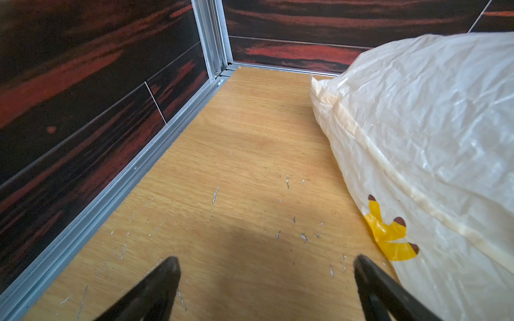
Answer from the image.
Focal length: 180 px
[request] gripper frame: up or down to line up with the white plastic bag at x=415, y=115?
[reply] up
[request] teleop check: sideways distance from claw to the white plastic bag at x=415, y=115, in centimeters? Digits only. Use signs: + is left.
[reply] -10.0
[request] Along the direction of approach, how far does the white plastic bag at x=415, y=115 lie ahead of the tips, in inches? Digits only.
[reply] 2.3
